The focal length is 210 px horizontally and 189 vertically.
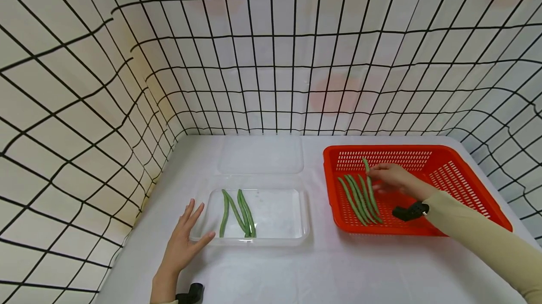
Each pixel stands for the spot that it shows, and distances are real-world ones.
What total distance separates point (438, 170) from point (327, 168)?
12.90 inches

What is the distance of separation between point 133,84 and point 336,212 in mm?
583

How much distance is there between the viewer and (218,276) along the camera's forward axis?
46.9 cm

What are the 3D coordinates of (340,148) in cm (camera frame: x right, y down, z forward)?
(20.2, -1.2, 60.5)

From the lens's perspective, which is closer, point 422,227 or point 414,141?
point 422,227

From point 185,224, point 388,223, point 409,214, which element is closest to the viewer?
point 409,214

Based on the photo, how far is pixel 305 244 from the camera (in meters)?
0.510

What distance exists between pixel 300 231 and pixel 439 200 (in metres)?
0.307

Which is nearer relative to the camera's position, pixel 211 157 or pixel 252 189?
pixel 252 189

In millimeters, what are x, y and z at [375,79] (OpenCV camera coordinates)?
(291, -223, 586)

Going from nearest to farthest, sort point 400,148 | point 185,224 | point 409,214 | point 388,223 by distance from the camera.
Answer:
point 409,214 → point 185,224 → point 388,223 → point 400,148

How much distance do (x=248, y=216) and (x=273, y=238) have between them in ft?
0.298

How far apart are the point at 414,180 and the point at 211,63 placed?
1.959ft

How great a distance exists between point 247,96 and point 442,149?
57.9 cm

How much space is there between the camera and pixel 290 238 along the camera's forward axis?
0.523 meters

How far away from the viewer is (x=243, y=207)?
0.580 m

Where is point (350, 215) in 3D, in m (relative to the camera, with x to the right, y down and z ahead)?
(0.213, 0.191, 0.560)

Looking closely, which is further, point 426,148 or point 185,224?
point 426,148

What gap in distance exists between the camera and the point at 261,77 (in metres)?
0.616

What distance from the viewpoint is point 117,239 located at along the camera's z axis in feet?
1.617

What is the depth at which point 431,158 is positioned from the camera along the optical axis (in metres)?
0.592

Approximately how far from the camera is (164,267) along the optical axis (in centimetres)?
41.2

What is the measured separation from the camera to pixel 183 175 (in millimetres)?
675
